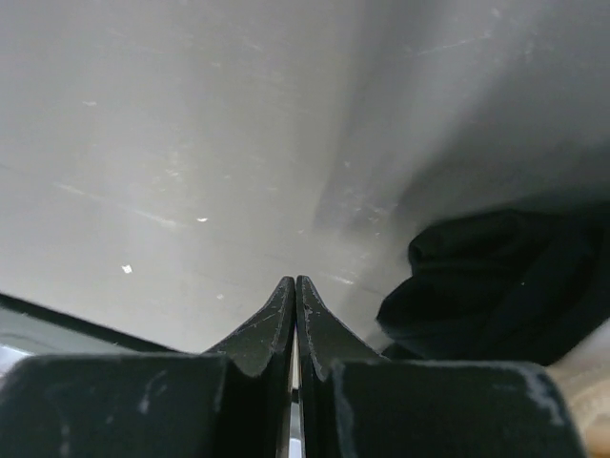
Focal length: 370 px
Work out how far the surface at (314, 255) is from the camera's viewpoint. ~18.0 cm
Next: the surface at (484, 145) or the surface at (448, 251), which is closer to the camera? the surface at (484, 145)
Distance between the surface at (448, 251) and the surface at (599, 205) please ~5.0 cm
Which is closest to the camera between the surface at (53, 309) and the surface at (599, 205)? the surface at (599, 205)
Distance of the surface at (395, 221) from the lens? ~15.1 cm
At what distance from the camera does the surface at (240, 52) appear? ~11.3 cm
